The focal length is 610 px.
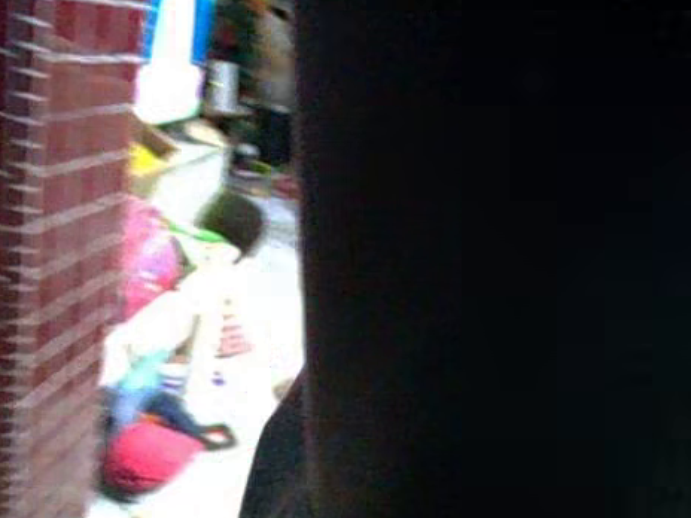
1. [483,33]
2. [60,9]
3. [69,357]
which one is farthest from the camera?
[69,357]

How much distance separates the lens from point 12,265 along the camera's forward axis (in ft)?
1.740

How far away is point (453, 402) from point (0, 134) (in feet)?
1.728

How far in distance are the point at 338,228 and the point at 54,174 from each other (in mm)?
537

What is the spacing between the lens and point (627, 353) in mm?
59

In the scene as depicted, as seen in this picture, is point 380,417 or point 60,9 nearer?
point 380,417

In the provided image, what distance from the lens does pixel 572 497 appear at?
0.066 meters

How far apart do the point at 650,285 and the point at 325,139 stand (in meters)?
0.034

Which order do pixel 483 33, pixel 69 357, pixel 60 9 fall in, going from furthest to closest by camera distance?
pixel 69 357 > pixel 60 9 > pixel 483 33

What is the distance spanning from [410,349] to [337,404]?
12 mm

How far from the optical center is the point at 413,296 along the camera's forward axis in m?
0.061

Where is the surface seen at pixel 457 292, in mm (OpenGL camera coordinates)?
(11, -3, -60)

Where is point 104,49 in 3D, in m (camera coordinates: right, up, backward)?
(-0.211, 0.184, -0.538)

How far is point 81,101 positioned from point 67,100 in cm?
1.9

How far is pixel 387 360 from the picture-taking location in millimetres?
65

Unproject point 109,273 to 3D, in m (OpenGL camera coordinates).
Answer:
(-0.266, -0.016, -0.690)

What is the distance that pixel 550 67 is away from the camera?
52mm

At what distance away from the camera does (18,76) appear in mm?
469

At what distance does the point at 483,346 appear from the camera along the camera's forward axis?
0.062 meters

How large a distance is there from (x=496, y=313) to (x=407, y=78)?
0.080ft

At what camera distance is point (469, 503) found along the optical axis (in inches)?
2.70

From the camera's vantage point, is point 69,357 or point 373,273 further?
point 69,357

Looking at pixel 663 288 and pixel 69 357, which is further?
pixel 69 357
